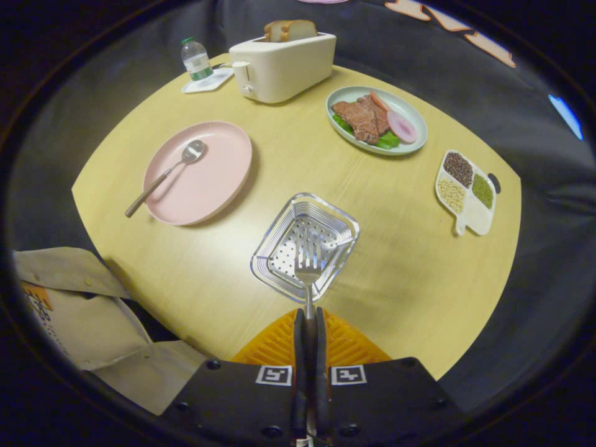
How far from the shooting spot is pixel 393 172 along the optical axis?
311mm

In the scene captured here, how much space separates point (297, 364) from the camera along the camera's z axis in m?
0.070

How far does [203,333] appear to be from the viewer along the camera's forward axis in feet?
0.882

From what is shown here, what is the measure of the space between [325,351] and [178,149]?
42.1 centimetres

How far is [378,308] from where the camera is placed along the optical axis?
0.262 meters

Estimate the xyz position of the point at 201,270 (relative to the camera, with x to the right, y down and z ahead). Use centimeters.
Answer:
(-15.6, 8.5, 29.2)

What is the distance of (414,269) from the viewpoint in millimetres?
272

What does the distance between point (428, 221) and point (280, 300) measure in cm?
27.5

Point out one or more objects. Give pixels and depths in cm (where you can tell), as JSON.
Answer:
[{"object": "wooden table", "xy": [408, 261], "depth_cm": 27.7}, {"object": "pink plate", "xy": [198, 171], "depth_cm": 31.9}, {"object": "divided dish", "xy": [465, 192], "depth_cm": 27.4}, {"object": "small water bottle", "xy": [197, 60]}, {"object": "cream toaster", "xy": [281, 67]}, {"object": "pale green plate", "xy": [400, 107], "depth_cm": 32.7}]

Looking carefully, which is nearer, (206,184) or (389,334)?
(389,334)

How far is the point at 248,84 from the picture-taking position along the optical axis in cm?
29.5

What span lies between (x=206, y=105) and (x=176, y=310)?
1.646ft

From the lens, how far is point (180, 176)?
0.320 meters

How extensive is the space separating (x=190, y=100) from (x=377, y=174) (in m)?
0.506

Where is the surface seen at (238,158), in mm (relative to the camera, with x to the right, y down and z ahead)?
(-101, -125, 316)

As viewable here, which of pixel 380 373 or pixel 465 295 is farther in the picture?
pixel 465 295

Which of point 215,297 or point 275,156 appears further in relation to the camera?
point 275,156

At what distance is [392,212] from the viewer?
29.5cm
